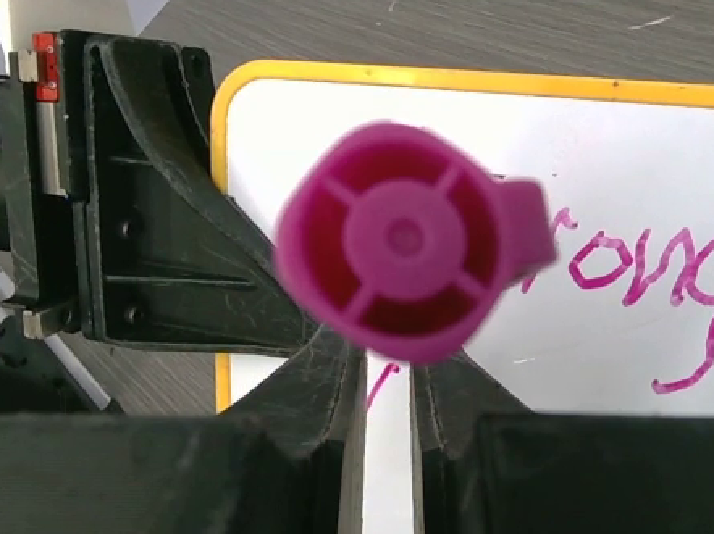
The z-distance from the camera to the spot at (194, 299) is 218 millimetres.
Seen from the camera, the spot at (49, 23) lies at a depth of 201 millimetres.
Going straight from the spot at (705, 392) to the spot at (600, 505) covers 163 millimetres.
